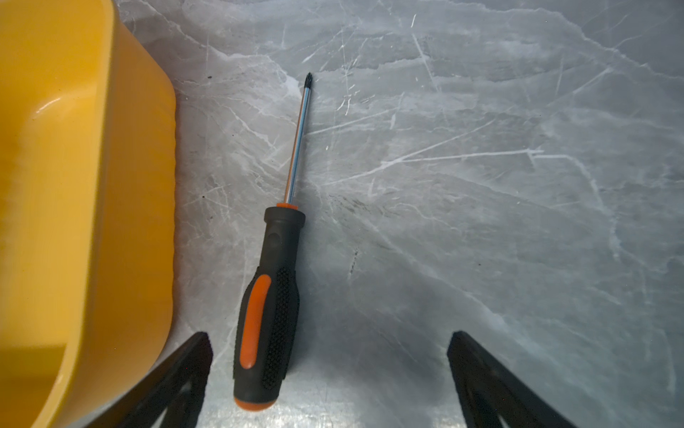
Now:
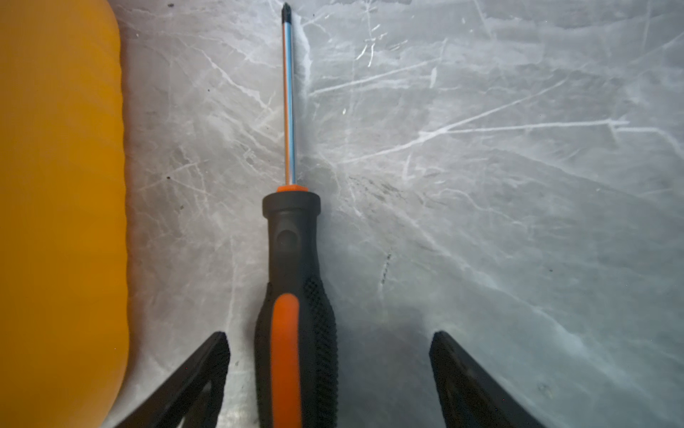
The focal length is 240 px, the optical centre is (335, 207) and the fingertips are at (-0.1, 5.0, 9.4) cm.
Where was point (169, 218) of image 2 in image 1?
[203, 225]
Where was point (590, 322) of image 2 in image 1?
[510, 305]
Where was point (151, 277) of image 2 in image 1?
[188, 266]
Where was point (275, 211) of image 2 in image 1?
[270, 220]
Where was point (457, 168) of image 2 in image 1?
[409, 188]
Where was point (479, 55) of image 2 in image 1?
[428, 104]
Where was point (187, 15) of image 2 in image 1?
[220, 83]
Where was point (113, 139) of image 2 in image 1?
[169, 171]
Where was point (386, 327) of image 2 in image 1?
[352, 305]
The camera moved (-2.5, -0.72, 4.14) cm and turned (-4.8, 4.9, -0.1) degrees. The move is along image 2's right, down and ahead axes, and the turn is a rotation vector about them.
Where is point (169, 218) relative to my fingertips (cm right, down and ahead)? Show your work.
Match in image 1: (203, 225)
Lens distortion: small
Without the rotation = (203, 225) rotated by (4.8, -4.9, 0.1) degrees = (175, 205)
Parallax in y = 205 − 218 = -13 px
Pixels from centre = 205 − 207 = -2 px
Depth = (focal length × move down − pixels from centre × move ahead) ÷ parallax = (240 × (-0.72) − (-2) × 4.14) ÷ (-13) = (-172.8 − (-8.28)) ÷ (-13) = -164.52 ÷ (-13) = 12.7 cm
Right of the camera = (x − centre x) × depth ÷ focal length = (169 − 335) × 12.7 ÷ 240 = -8.8 cm
Down from the camera = (y − centre y) × depth ÷ focal length = (218 − 207) × 12.7 ÷ 240 = 0.6 cm
From the fingertips = (right, down, depth) − fingertips = (-8.8, 0.6, 12.7) − (-0.1, 5.0, 9.4) = (-8.7, -4.4, 3.3) cm
Is that point where the fingertips would close? no
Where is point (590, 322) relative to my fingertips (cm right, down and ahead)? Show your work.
Match in image 1: (510, 305)
Lens distortion: small
Without the rotation = (510, 305) rotated by (4.8, -4.9, 0.1) degrees = (476, 278)
Parallax in x = 476 − 590 = -114 px
Pixels from centre = 476 − 335 = 141 px
Depth = (focal length × move right − pixels from centre × move ahead) ÷ parallax = (240 × (-2.5) − 141 × 4.14) ÷ (-114) = (-600 − 583.74) ÷ (-114) = -1183.74 ÷ (-114) = 10.4 cm
Right of the camera ≈ 11.1 cm
Down from the camera ≈ 4.7 cm
From the fingertips = (right, down, depth) − fingertips = (11.1, 4.7, 10.4) − (-0.1, 5.0, 9.4) = (11.2, -0.3, 1.0) cm
Is that point where the fingertips would close? no
